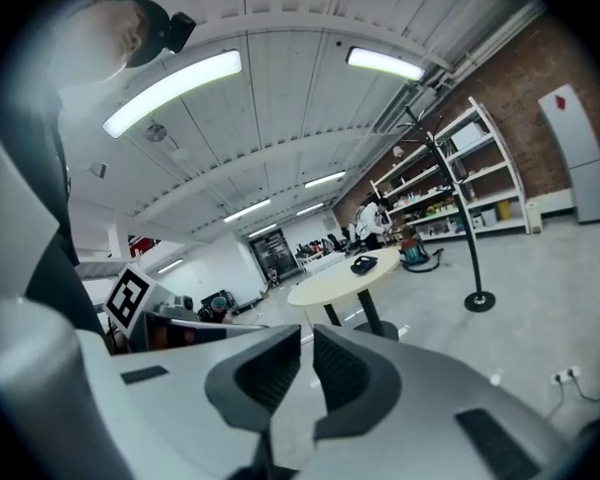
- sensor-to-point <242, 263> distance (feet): 16.2
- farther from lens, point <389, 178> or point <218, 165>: point <389, 178>
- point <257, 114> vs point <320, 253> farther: point <320, 253>
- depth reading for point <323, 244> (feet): 18.7
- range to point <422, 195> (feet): 8.9
